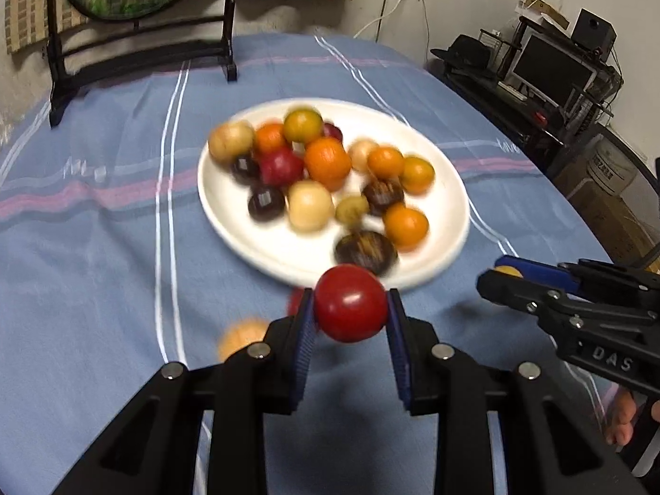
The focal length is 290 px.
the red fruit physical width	2.8 centimetres
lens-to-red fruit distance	10.4 centimetres
